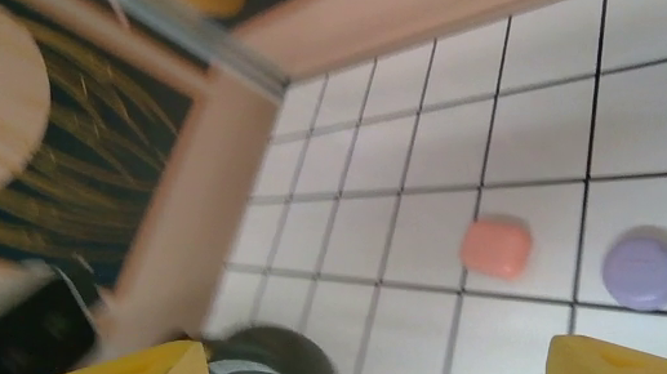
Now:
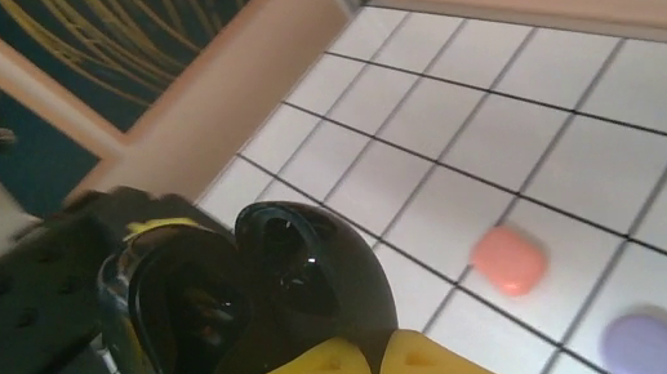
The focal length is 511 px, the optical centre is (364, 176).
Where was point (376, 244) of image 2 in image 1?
[375, 291]
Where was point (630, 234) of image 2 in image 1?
[588, 175]
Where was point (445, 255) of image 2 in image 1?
[441, 270]
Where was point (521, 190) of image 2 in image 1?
[482, 182]
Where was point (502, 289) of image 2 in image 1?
[501, 276]
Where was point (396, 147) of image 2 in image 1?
[360, 196]
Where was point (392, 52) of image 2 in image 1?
[326, 115]
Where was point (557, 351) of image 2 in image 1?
[572, 308]
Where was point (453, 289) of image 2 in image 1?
[459, 297]
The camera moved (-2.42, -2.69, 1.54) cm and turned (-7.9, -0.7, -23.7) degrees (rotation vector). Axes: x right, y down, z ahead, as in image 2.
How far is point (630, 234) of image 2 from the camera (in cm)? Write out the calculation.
In image 1: (588, 175)
Lens distortion: small
Corrected for the turn = (588, 175) rotated by (7.9, 0.7, 23.7) degrees = (590, 198)
Disparity in x = 590 - 630 = -40 px
Pixels from centre = 590 - 364 = 226 px
Depth = (focal length * move right - pixels from centre * move ahead) / disparity = (511 * (-2.42) - 226 * 1.54) / (-40) = (-1236.62 - 348.04) / (-40) = -1584.66 / (-40) = 39.6 cm
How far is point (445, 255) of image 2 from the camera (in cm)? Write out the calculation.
In image 1: (441, 270)
Lens distortion: small
Corrected for the turn = (441, 270) rotated by (7.9, 0.7, 23.7) degrees = (416, 224)
Disparity in y = 224 - 255 = -31 px
Pixels from centre = 224 - 176 = 48 px
Depth = (focal length * move down - pixels from centre * move ahead) / disparity = (511 * (-2.69) - 48 * 1.54) / (-31) = (-1374.59 - 73.92) / (-31) = -1448.51 / (-31) = 46.7 cm
